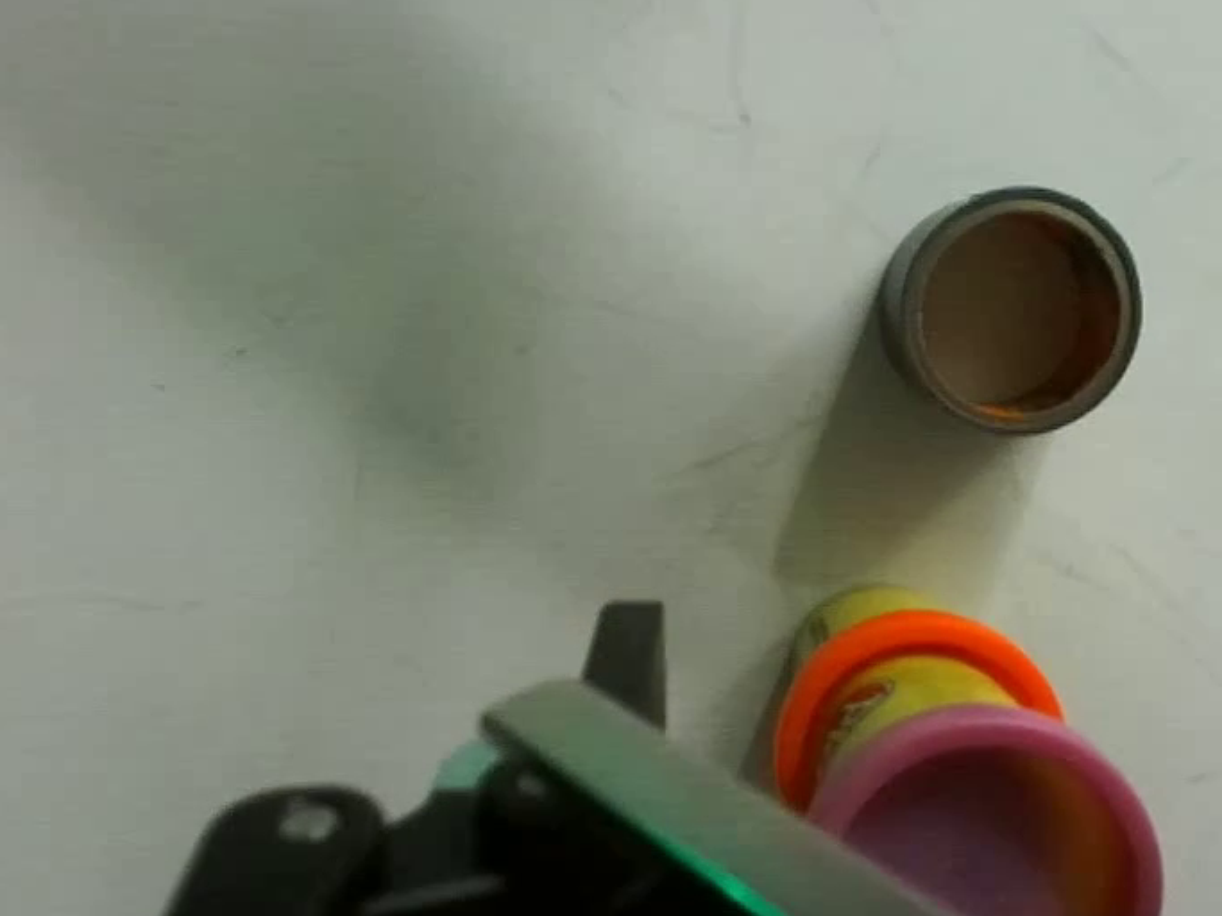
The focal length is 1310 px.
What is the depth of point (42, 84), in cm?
25.3
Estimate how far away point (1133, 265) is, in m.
0.25
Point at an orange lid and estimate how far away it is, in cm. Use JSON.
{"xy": [897, 634], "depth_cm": 22.6}
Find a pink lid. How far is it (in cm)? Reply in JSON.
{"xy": [975, 800], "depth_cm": 18.7}
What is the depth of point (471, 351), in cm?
26.6
